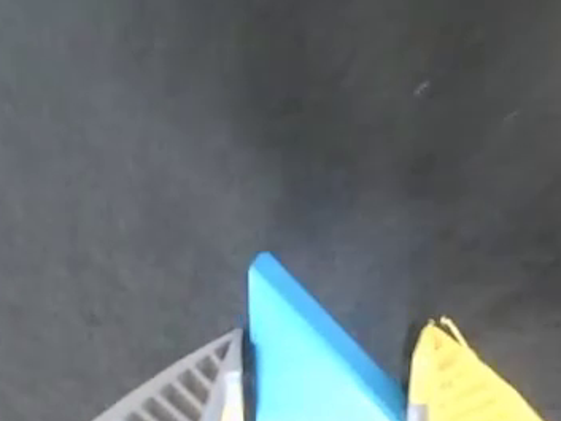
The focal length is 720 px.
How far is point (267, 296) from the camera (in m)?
0.151
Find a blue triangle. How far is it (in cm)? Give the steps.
Pixel: (329, 405)
Opposite edges: (257, 384), (393, 380)
Size in the image = √((393 − 257)² + (384 − 380)²) = 136 px
Physical size ≈ 3.0 cm
Distance = focal length × physical size ÷ size in the image = 720 × 3.0 ÷ 136 = 15.9 cm
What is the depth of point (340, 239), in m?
0.151
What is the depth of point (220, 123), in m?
0.143
